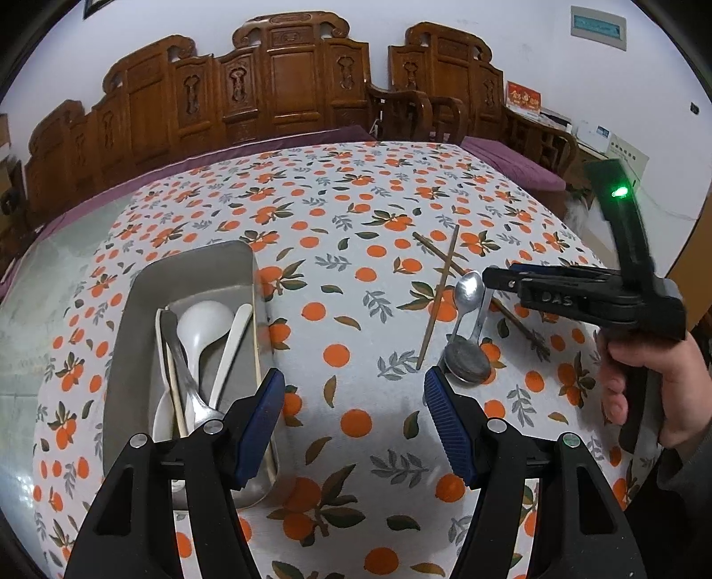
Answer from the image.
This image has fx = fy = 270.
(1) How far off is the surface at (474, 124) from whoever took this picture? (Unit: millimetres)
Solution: roughly 1162 millimeters
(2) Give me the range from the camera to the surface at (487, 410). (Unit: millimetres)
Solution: roughly 181 millimeters
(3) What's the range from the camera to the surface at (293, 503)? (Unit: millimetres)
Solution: roughly 137 millimeters
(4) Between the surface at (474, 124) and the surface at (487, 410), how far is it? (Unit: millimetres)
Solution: roughly 1541 millimeters
